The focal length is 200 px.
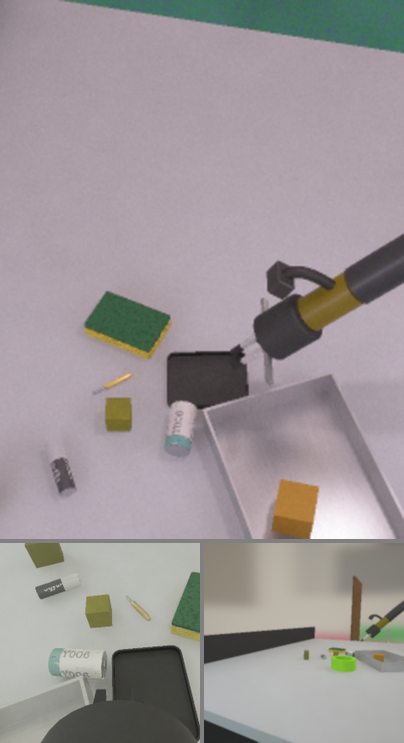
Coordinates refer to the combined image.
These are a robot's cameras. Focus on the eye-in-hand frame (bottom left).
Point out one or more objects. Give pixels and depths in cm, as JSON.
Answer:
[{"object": "cube", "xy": [98, 611], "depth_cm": 25.5}, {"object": "block", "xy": [44, 549], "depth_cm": 35.9}, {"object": "tray", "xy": [156, 681], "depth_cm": 22.0}, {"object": "plug", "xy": [139, 609], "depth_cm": 27.5}, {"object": "battery", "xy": [77, 663], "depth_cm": 22.0}]

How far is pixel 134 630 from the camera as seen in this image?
26.7 cm

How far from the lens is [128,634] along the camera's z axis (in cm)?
26.5

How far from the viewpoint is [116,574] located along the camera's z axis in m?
0.34

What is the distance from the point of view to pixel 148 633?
0.26 m

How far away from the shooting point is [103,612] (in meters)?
0.25

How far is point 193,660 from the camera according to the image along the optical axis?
0.23m

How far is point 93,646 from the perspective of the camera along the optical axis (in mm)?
266

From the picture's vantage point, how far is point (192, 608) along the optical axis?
239 millimetres
